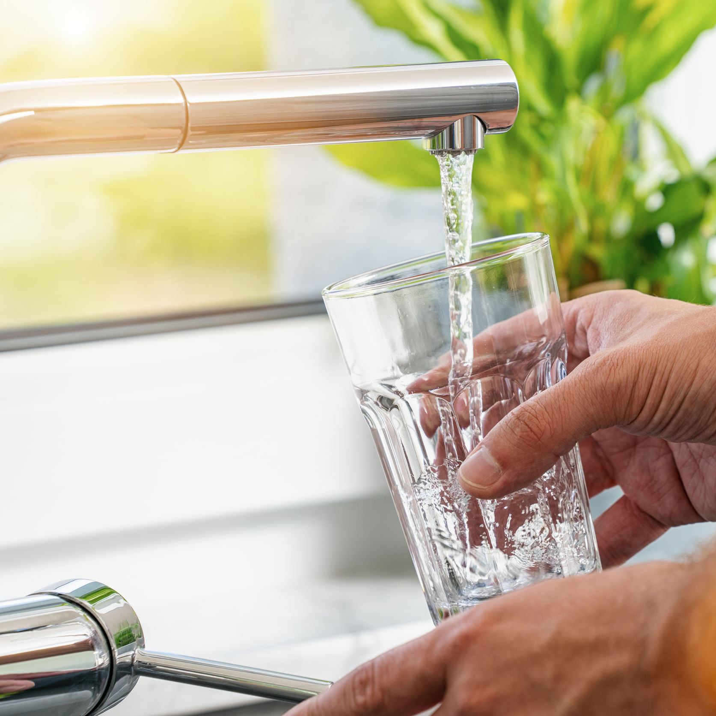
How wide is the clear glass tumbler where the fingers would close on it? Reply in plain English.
The physical width of the clear glass tumbler comes out to 0.070 metres.
